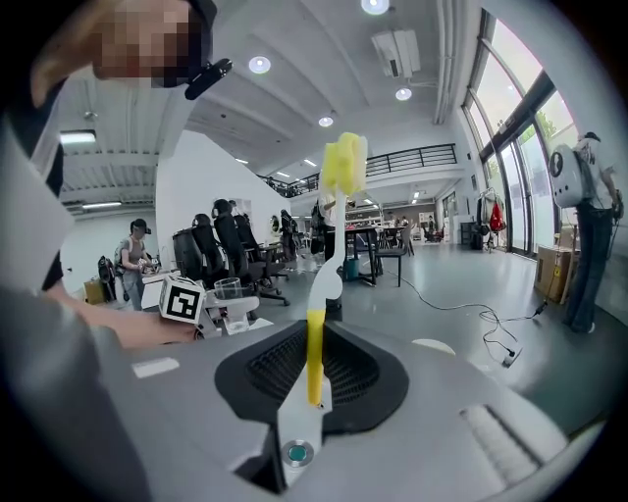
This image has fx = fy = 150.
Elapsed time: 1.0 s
What's the depth to the brush seen at (316, 353)? Answer in a sentence. -> The depth at the brush seen at (316, 353) is 0.10 metres.
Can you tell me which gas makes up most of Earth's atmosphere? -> Nitrogen makes up most of Earth's atmosphere.
Relative to the camera, is point (380, 327) nearer than the cup seen at (227, 286)? True or false? -> False
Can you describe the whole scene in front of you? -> I'm in a large, bright indoor space with a grey floor, tall windows on the right and a railed upper level at the back. A white and yellow brush-like tool stands up in the middle of my view, with black office chairs and tables behind it. A few people are around the room, and a cable lies on the floor to the right.
Based on this photo, what's the distance between point (446, 258) and point (248, 197)? Answer in a sentence. -> Going straight from point (446, 258) to point (248, 197) covers 5.08 metres.
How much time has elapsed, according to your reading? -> The elapsed time is 1.0 s.
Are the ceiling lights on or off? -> The ceiling lights are on.
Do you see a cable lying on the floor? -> Yes, on the right.
